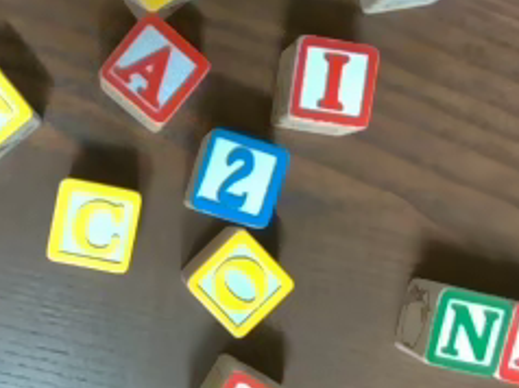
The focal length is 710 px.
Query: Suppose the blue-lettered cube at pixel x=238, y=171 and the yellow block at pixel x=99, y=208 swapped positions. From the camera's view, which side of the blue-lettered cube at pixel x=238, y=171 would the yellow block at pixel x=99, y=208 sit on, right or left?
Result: right
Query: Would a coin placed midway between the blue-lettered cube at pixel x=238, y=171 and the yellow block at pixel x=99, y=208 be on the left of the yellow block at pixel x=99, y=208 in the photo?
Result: no
